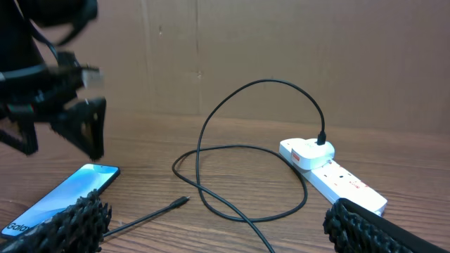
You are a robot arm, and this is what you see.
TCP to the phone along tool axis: 24.6 centimeters.
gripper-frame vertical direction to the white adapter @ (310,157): Down.
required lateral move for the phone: Left.
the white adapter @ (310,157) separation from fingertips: 30.9 centimeters.
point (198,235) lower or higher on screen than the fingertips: Lower.
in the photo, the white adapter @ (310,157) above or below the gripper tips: Above.
